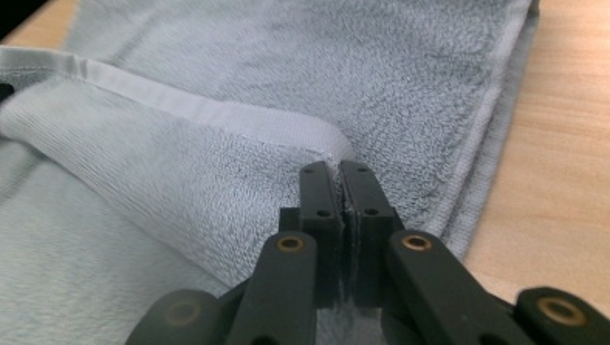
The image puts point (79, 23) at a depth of 28.2cm.
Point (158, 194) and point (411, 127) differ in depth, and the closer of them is point (411, 127).
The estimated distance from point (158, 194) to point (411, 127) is 10.9cm.
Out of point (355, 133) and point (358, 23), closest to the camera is point (355, 133).
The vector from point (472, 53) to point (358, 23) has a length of 6.2cm.
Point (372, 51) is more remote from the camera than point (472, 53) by 3.1cm.
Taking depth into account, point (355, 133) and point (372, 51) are 5.0cm apart.
